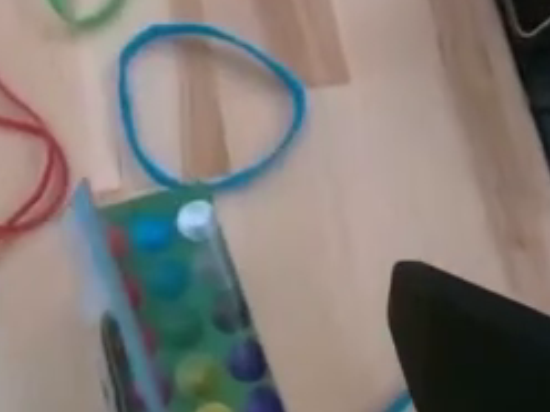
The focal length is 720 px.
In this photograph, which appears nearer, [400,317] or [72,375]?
[400,317]

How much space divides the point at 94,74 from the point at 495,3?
5.41 inches

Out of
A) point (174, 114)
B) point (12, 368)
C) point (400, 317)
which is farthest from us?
point (174, 114)

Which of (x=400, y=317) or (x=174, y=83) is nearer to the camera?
(x=400, y=317)

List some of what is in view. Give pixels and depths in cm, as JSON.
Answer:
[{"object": "small Crayola crayon packet", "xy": [182, 404], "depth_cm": 11.2}]

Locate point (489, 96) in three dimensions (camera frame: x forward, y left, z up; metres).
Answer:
(0.248, -0.067, 0.036)

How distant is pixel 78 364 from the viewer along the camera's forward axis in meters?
0.206

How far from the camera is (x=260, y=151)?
0.759 ft

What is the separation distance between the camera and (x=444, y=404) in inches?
3.90

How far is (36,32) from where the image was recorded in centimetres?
23.0

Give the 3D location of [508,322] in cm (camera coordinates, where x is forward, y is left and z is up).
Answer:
(9.1, -2.6, -1.3)

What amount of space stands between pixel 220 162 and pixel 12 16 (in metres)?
0.088

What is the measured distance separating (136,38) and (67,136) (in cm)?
4.1

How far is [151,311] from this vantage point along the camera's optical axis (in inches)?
4.53

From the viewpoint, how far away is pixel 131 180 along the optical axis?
22.2 cm

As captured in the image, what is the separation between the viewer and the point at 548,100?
24.8cm

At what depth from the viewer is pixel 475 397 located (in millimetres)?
92
